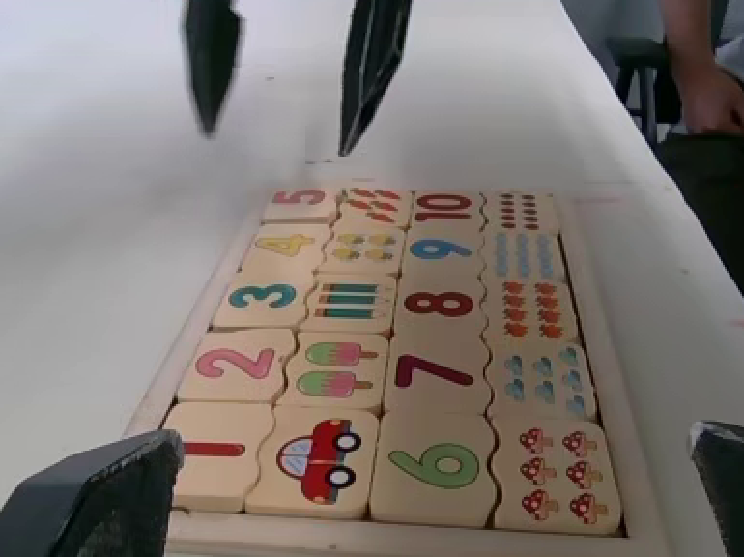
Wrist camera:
Query: Please work out how wide the number tile located at (433,480) is.
a. 1.5cm
b. 0.8cm
c. 2.7cm
Result: c. 2.7cm
Query: Estimate the camera's range to the puzzle board located at (391,383).
a. 12.1cm
b. 20.9cm
Result: b. 20.9cm
Query: I'd like the distance from the camera to the number tile located at (433,480).
a. 34.0cm
b. 17.9cm
Result: b. 17.9cm
